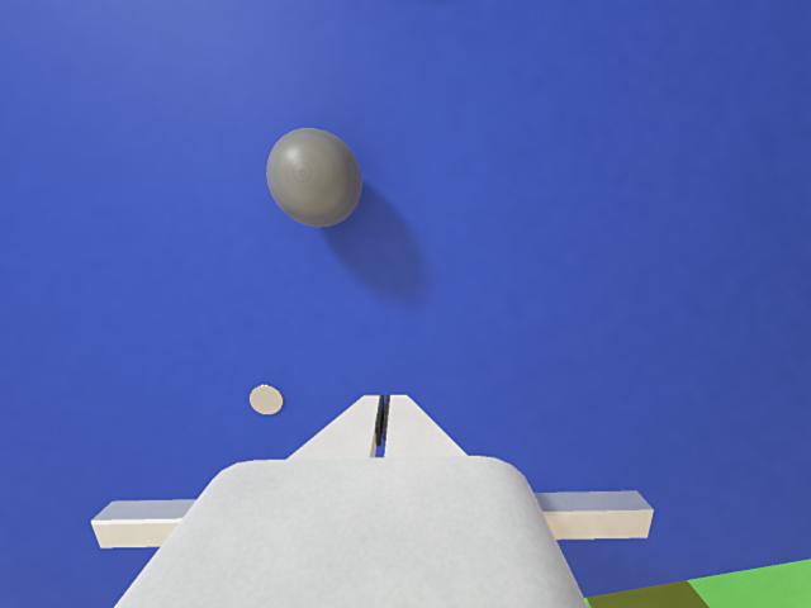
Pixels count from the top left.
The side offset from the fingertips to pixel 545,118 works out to 4 inches to the right.
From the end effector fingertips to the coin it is 6 inches.
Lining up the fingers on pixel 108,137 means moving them 7 inches to the left and 5 inches up.
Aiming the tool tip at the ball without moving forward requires 1 inch to the left and 4 inches up.
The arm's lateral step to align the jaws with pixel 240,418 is 5 inches to the left.
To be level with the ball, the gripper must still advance 2 inches.
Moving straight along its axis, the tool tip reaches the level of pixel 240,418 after 4 inches.
